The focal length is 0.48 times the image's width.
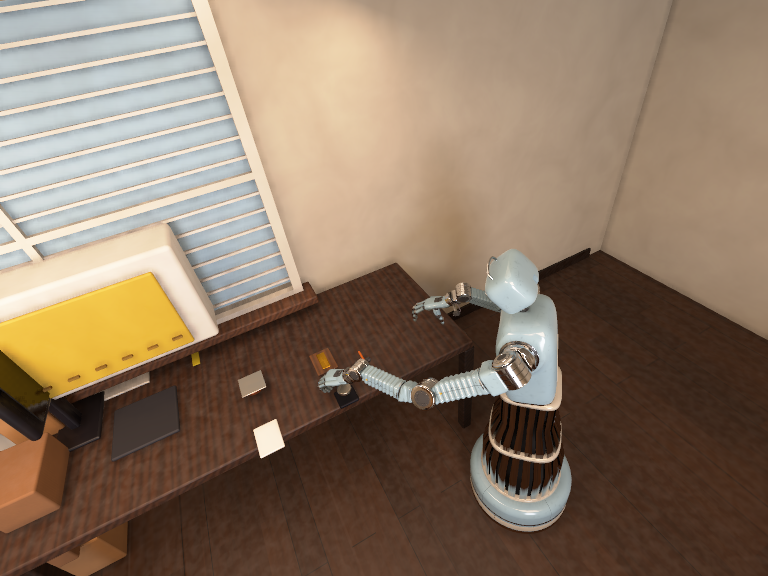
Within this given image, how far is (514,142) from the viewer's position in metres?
2.33

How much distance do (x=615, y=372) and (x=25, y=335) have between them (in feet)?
9.87

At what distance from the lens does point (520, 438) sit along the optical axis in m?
1.53

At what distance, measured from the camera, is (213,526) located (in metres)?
2.05

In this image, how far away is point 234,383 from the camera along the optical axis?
5.906ft

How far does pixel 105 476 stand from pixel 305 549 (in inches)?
38.78

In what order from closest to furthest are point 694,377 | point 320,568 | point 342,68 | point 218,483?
point 342,68 < point 320,568 < point 218,483 < point 694,377

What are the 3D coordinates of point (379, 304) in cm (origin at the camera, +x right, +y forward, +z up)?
(-2.5, 210.1, -9.0)

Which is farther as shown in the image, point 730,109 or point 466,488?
point 730,109

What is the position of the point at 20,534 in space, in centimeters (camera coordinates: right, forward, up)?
(-131.1, 138.6, -88.9)

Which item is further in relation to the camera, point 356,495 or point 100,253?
point 356,495

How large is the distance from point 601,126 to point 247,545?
330.0cm

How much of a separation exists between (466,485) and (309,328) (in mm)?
1185

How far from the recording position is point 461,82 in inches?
77.14

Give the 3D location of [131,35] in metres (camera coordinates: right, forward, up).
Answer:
(-0.843, 1.283, 0.843)

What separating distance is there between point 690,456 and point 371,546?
5.677 feet

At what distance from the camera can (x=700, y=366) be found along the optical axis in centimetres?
243.2

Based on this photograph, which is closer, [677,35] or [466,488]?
[466,488]

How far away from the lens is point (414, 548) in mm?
1862

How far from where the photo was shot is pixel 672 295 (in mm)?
2922

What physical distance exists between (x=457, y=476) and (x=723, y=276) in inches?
89.29

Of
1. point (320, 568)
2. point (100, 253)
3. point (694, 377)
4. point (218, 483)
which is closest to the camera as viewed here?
point (100, 253)

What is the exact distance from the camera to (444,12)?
1.74 meters
